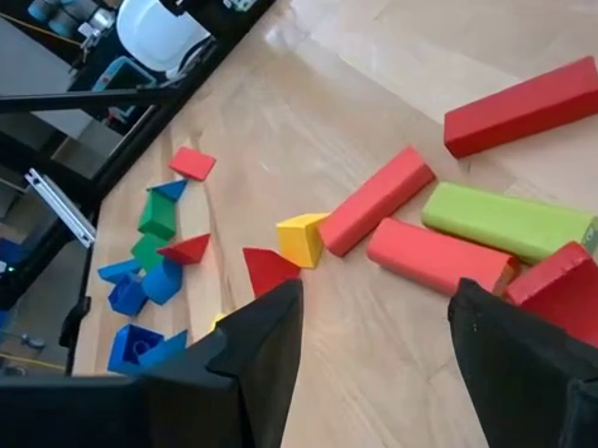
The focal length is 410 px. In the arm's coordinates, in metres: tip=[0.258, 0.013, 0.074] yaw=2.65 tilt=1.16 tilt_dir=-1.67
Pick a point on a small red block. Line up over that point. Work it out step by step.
Small red block: at (425, 256)
Where the gripper would land: (513, 371)
Offset right in the picture ≈ -0.023 m
Offset up in the picture ≈ 0.056 m
Picture right, in the arm's axes = (cos(yaw), sin(yaw)) = (cos(2.65), sin(2.65)) = (-0.882, 0.472)
Picture up, in the arm's axes = (-sin(yaw), cos(yaw)) = (-0.472, -0.882)
Move = offset right * picture right + offset up * picture up = -0.023 * (-0.882, 0.472) + 0.056 * (-0.472, -0.882) = (-0.006, -0.060) m
New position = tip + move = (0.258, 0.013) + (-0.006, -0.060) = (0.252, -0.047) m
Length of the move = sqrt((-0.006)^2 + (-0.060)^2) = 0.060 m
Already lined up (within 0.02 m)? 0.060 >= 0.02, so no
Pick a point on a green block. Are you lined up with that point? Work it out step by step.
Green block: at (526, 227)
Where the gripper would land: (513, 371)
Offset right in the picture ≈ 0.024 m
Offset up in the picture ≈ 0.053 m
Picture right, in the arm's axes = (cos(yaw), sin(yaw)) = (cos(2.65), sin(2.65)) = (-0.882, 0.472)
Picture up, in the arm's axes = (-sin(yaw), cos(yaw)) = (-0.472, -0.882)
Move = offset right * picture right + offset up * picture up = 0.024 * (-0.882, 0.472) + 0.053 * (-0.472, -0.882) = (-0.046, -0.035) m
New position = tip + move = (0.258, 0.013) + (-0.046, -0.035) = (0.212, -0.022) m
Length of the move = sqrt((-0.046)^2 + (-0.035)^2) = 0.058 m
Lined up (within 0.02 m)? 0.058 >= 0.02, so no
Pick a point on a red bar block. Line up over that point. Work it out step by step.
Red bar block: at (558, 98)
Where the gripper would land: (513, 371)
Offset right in the picture ≈ 0.056 m
Offset up in the picture ≈ 0.113 m
Picture right, in the arm's axes = (cos(yaw), sin(yaw)) = (cos(2.65), sin(2.65)) = (-0.882, 0.472)
Picture up, in the arm's axes = (-sin(yaw), cos(yaw)) = (-0.472, -0.882)
Move = offset right * picture right + offset up * picture up = 0.056 * (-0.882, 0.472) + 0.113 * (-0.472, -0.882) = (-0.103, -0.073) m
New position = tip + move = (0.258, 0.013) + (-0.103, -0.073) = (0.155, -0.060) m
Length of the move = sqrt((-0.103)^2 + (-0.073)^2) = 0.126 m
Already lined up (within 0.02 m)? 0.126 >= 0.02, so no
